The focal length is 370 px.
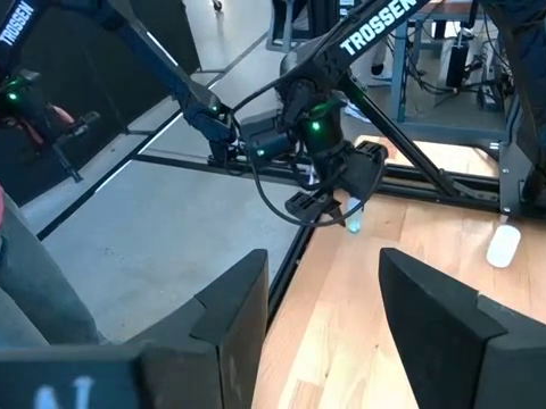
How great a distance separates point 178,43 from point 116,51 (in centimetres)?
77.7

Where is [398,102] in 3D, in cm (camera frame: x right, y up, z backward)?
(75.1, 60.8, -213.6)

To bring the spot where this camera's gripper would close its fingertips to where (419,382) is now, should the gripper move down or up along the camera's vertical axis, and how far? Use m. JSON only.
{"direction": "down", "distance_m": 0.025}

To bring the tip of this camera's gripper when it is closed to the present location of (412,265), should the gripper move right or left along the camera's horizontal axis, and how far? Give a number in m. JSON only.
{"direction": "right", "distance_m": 0.018}

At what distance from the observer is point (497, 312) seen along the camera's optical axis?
65 mm

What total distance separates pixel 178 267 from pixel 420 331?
179.0 centimetres

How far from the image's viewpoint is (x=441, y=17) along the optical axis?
5.274 feet

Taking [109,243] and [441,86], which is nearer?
[109,243]

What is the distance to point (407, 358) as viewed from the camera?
0.092 meters

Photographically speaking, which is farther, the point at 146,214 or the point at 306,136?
the point at 146,214

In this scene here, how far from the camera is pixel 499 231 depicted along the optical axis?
51.2 cm

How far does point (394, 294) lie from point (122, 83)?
121.34 inches

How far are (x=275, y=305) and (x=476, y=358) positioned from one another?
0.504 meters

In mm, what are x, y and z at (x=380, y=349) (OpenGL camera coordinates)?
(141, -189, -471)

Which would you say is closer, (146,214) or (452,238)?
(452,238)

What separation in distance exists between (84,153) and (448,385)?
9.497 feet

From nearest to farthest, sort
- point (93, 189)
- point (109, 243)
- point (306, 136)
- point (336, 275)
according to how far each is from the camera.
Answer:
point (306, 136) < point (336, 275) < point (109, 243) < point (93, 189)

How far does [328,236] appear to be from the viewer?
2.077ft

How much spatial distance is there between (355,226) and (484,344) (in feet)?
1.895

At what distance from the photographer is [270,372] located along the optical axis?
0.475m

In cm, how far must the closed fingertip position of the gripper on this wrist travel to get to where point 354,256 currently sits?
50.2

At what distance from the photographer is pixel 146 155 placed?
261.1 cm

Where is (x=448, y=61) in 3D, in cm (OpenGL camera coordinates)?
(120.2, 97.6, -241.4)

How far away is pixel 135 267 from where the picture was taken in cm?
182.9

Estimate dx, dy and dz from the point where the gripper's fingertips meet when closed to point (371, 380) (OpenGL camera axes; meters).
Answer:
(0.104, -0.199, -0.337)

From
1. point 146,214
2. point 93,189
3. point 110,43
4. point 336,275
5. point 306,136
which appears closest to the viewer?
point 306,136

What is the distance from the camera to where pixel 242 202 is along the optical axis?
2.074 meters
